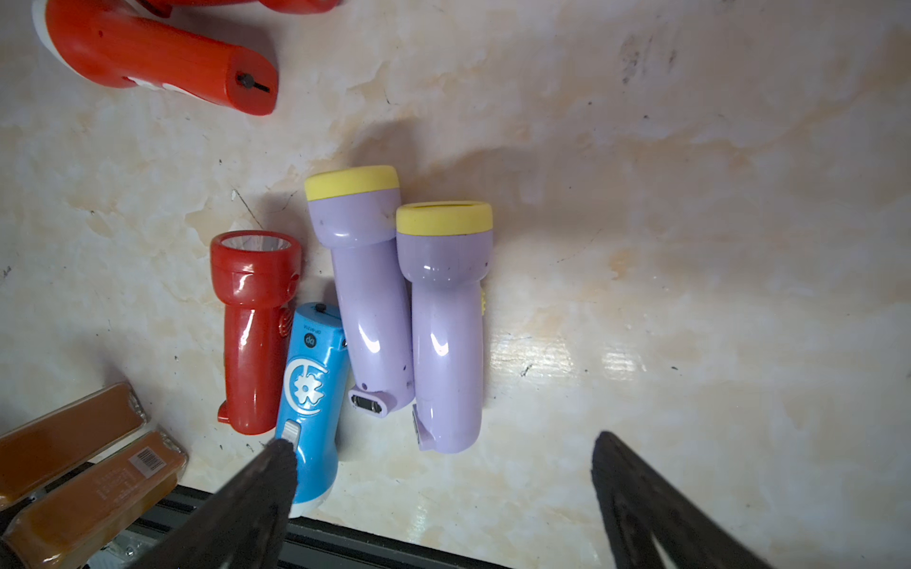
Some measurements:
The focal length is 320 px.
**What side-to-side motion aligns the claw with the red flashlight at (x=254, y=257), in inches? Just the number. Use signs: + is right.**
-4.0

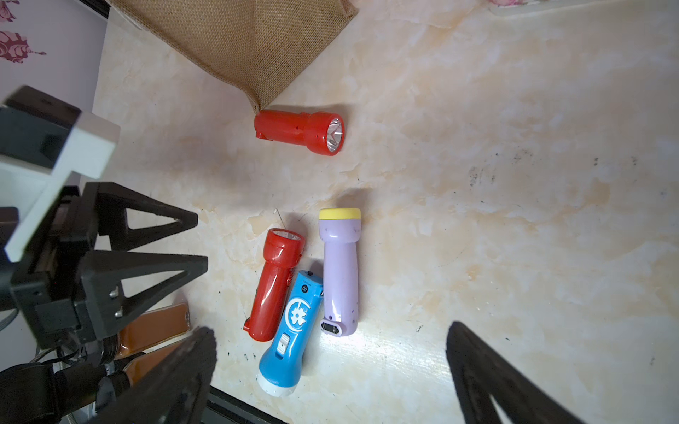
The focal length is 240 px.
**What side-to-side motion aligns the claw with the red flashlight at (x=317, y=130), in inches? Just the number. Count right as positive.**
-0.7

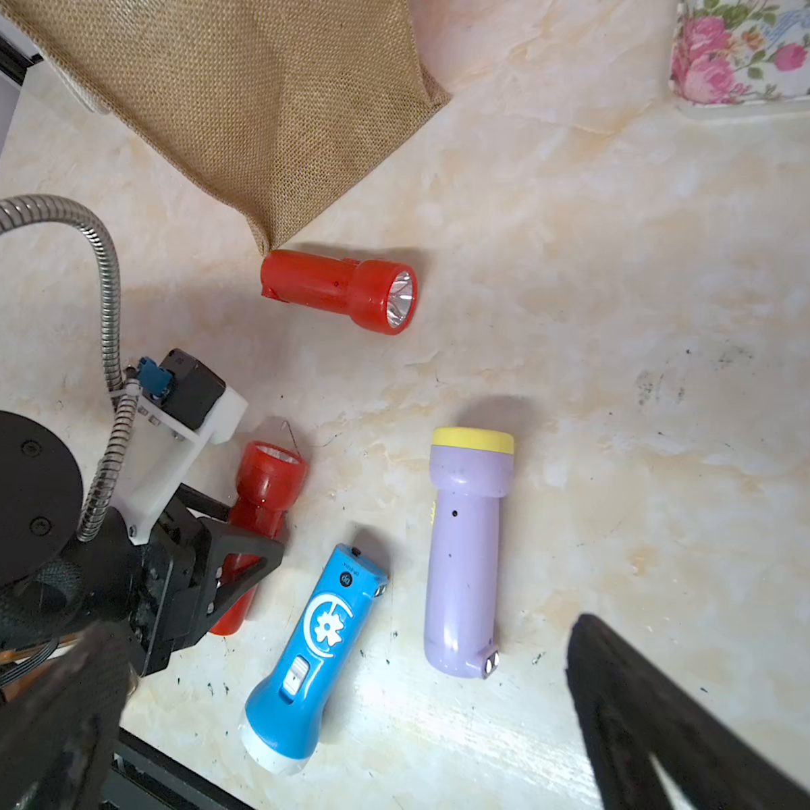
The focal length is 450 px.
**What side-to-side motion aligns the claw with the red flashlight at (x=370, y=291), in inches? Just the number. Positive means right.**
+0.5

